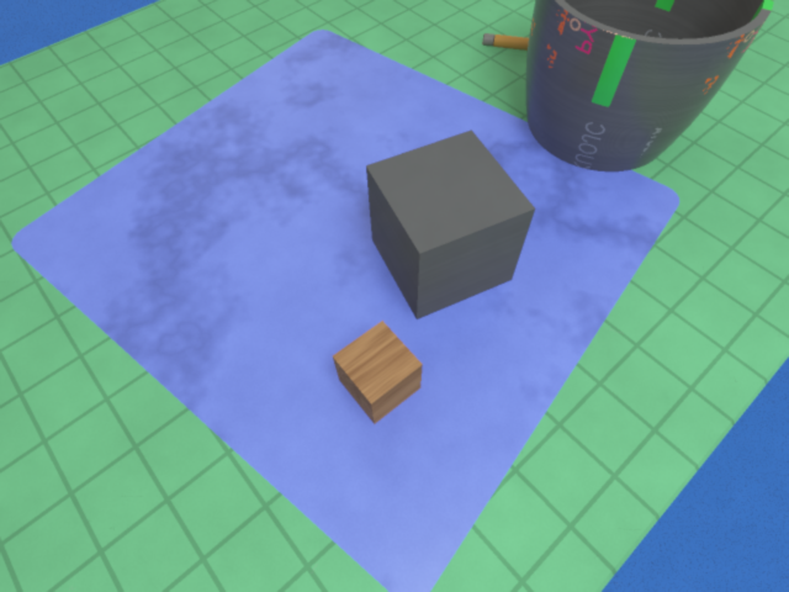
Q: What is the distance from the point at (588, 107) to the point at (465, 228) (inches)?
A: 5.0 in.
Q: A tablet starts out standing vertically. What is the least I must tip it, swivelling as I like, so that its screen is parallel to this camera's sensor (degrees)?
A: 58°.
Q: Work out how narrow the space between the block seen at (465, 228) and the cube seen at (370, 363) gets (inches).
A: 1.0 in.
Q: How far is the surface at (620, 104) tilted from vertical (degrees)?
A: 4°.
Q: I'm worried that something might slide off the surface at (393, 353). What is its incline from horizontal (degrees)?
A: 0°.
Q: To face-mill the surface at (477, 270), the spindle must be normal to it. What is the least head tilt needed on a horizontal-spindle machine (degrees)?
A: 0°.
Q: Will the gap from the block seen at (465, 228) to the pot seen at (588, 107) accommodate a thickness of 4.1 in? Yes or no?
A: No.
